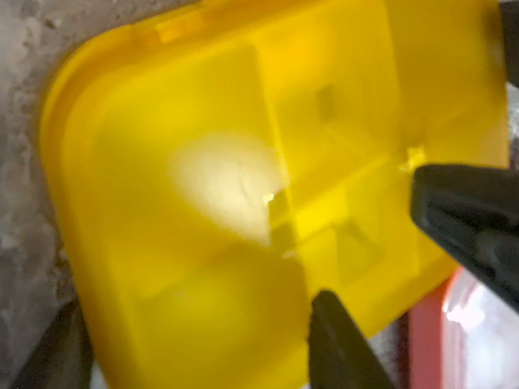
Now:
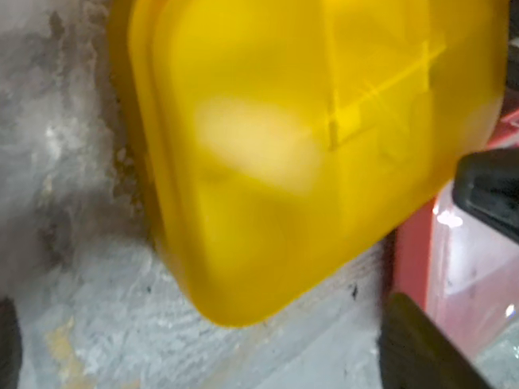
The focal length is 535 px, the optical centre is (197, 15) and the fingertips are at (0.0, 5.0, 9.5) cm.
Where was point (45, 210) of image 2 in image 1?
out of view
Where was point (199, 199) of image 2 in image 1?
[126, 311]
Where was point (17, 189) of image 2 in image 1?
out of view
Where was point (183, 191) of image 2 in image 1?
[106, 302]
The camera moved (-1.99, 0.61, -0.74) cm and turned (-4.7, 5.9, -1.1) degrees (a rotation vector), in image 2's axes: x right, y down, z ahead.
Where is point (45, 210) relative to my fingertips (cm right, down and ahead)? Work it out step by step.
Match in image 1: out of view, so can't triangulate
Depth: about 9.6 cm
Right of the camera: about -2.7 cm
Down from the camera: about 3.3 cm
Offset = (right, down, depth) - fingertips = (-2.7, 3.3, 9.6) - (0.0, 5.0, 9.5) = (-2.7, -1.7, 0.1) cm
Between the fingers? maybe
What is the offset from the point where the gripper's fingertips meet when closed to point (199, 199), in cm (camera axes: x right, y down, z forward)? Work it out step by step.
Match in image 1: (126, 311)
Lens distortion: small
Without the rotation = (126, 311) rotated by (4.7, -5.9, 1.1) degrees = (68, 259)
Disparity in x = 68 - 199 = -131 px
Pixels from centre = 68 - 197 = -129 px
Depth = (focal length * move right - pixels from centre * move ahead) / disparity = (535 * (-1.99) - (-129) * (-0.74)) / (-131) = (-1064.65 - 95.46) / (-131) = -1160.11 / (-131) = 8.9 cm
Right of the camera: about 0.0 cm
Down from the camera: about 2.8 cm
Offset = (right, down, depth) - fingertips = (0.0, 2.8, 8.9) - (0.0, 5.0, 9.5) = (0.0, -2.2, -0.6) cm
Between the fingers? no
